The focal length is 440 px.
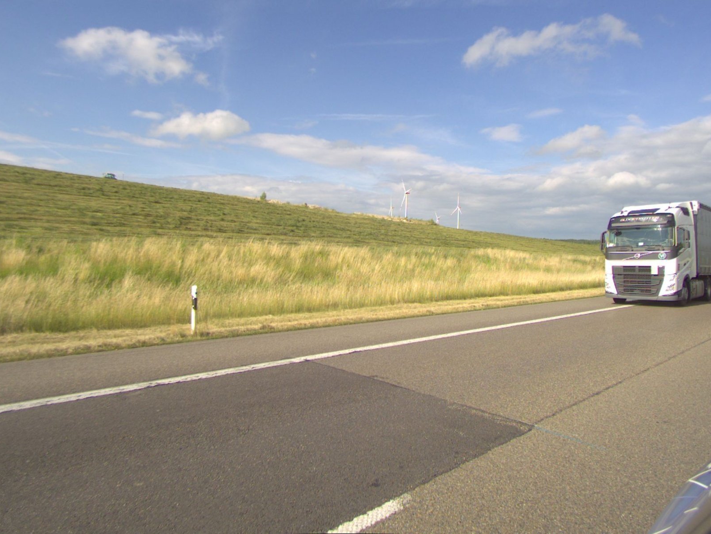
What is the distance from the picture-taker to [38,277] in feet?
52.5

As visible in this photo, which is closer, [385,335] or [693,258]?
[385,335]

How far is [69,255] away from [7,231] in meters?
8.32

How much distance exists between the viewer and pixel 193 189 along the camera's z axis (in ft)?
254

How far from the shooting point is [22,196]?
121 feet

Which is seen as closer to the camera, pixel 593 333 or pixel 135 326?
pixel 593 333

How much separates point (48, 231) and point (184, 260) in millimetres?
10203

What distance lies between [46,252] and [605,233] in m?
23.6

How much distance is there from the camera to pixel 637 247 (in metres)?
16.7

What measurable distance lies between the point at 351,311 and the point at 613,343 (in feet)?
25.4

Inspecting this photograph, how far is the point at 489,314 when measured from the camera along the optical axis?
13284mm

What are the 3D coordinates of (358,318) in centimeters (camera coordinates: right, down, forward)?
(7, 134, 1187)

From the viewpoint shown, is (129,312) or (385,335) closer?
(385,335)

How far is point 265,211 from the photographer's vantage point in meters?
58.2

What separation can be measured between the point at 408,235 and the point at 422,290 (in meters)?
46.6

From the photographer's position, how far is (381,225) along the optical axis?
7384cm

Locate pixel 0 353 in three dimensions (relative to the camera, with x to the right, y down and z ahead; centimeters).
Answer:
(-567, 133, 697)

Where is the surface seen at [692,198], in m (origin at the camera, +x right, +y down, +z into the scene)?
(13.34, -2.60, 17.68)

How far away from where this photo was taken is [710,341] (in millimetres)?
8622

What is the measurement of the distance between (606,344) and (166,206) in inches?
1847

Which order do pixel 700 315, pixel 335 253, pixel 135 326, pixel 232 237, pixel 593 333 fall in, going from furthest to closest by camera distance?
1. pixel 232 237
2. pixel 335 253
3. pixel 700 315
4. pixel 135 326
5. pixel 593 333

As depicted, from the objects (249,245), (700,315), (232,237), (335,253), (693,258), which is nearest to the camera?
(700,315)

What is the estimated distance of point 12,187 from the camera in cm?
4152
